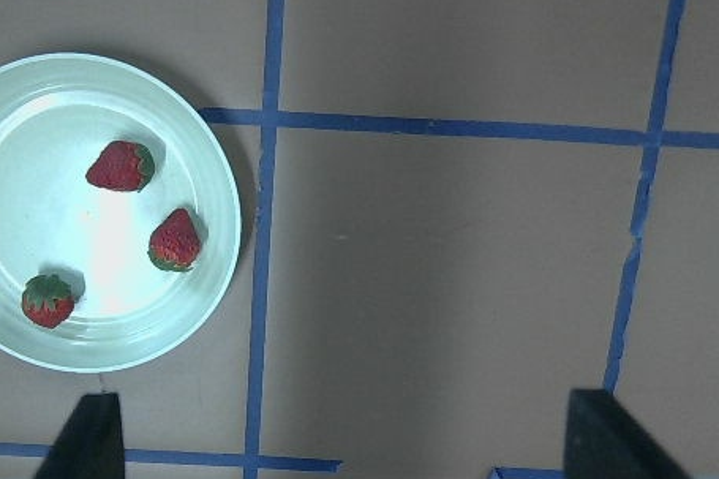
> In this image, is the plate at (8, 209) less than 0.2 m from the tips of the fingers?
no
